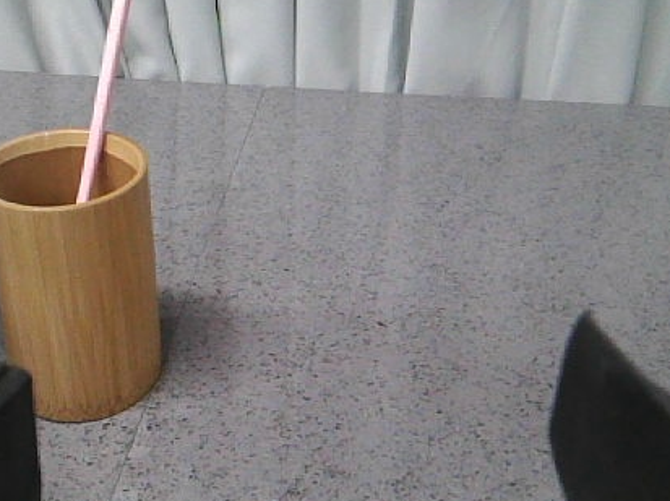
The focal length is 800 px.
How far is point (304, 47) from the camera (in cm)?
78.5
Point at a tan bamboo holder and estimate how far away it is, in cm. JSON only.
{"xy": [72, 263], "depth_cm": 36.6}
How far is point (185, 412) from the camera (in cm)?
42.0
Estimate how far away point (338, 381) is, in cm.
44.2
